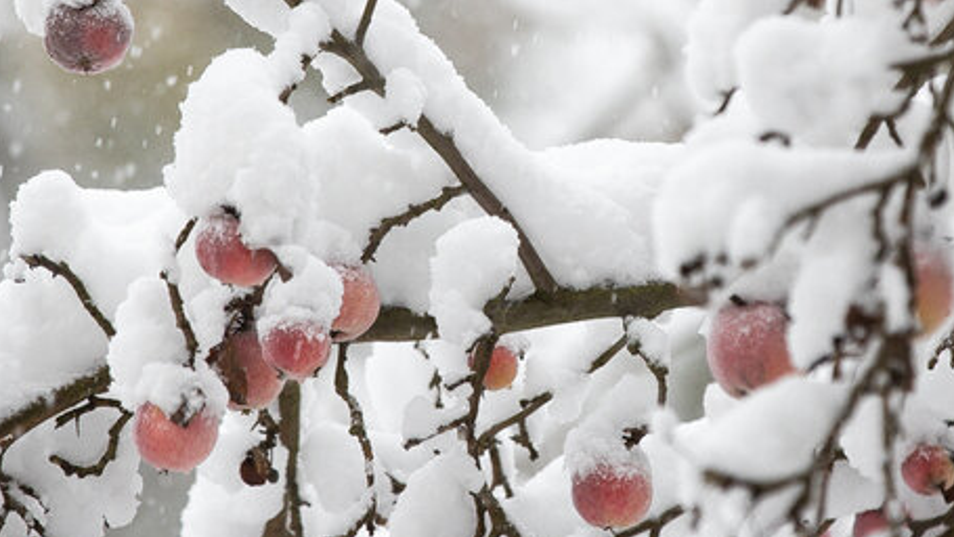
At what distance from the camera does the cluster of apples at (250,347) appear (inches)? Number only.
34.7
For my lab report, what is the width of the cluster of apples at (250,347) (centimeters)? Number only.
6.5
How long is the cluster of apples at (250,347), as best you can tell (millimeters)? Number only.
105
